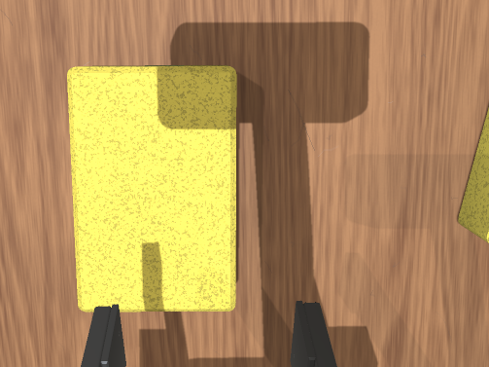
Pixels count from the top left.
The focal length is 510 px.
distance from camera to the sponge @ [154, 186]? 169 mm
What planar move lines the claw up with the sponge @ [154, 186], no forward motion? 17 mm left, then 2 mm up
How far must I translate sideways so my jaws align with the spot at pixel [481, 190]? 105 mm right
